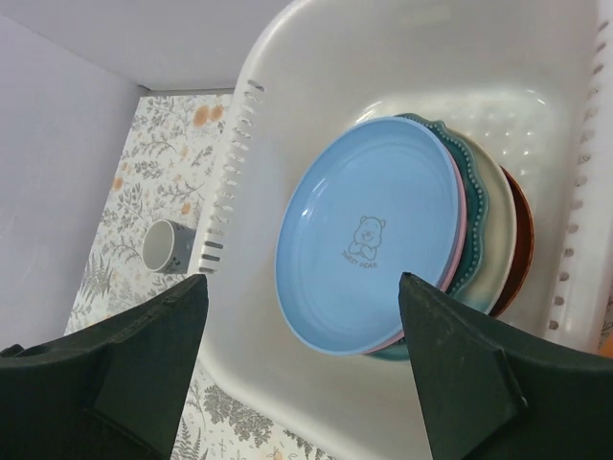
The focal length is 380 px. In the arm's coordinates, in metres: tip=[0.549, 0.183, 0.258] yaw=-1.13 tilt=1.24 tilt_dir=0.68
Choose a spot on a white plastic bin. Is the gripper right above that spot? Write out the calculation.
White plastic bin: at (510, 71)
Going straight down, the gripper lands at: (458, 319)
Offset right in the image ≈ 0.076 m
Offset up in the image ≈ 0.208 m
Image right, in the arm's axes = (cos(yaw), sin(yaw)) = (cos(-1.13), sin(-1.13)) = (0.427, -0.904)
Image up, in the arm's axes = (-sin(yaw), cos(yaw)) = (0.904, 0.427)
Move = offset right × image right + offset up × image up = 0.076 × (0.427, -0.904) + 0.208 × (0.904, 0.427) = (0.220, 0.020) m
New position = tip + move = (0.549, 0.183) + (0.220, 0.020) = (0.769, 0.203) m
Length of the move = √(0.220² + 0.020²) = 0.221 m
Lined up (within 0.02 m)? 0.221 ≥ 0.02, so no
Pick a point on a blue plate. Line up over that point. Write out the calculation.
Blue plate: at (374, 211)
Going straight down, the gripper lands at: (458, 319)
Offset right in the image ≈ -0.040 m
Offset up in the image ≈ 0.088 m
Image right, in the arm's axes = (cos(yaw), sin(yaw)) = (cos(-1.13), sin(-1.13)) = (0.427, -0.904)
Image up, in the arm's axes = (-sin(yaw), cos(yaw)) = (0.904, 0.427)
Move = offset right × image right + offset up × image up = -0.040 × (0.427, -0.904) + 0.088 × (0.904, 0.427) = (0.062, 0.074) m
New position = tip + move = (0.549, 0.183) + (0.062, 0.074) = (0.611, 0.257) m
Length of the move = √(0.062² + 0.074²) = 0.097 m
Lined up already (within 0.02 m)? 0.097 ≥ 0.02, so no
